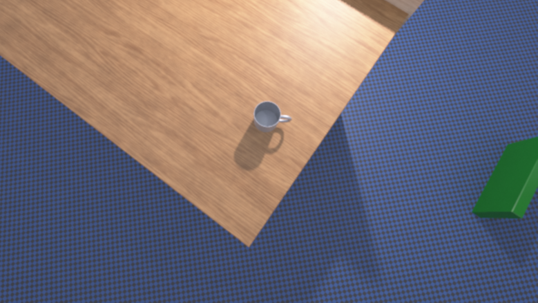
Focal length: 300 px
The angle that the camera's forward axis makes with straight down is 12 deg.
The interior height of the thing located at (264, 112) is 7 cm.
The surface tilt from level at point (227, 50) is 0 deg.
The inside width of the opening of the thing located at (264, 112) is 8 cm.
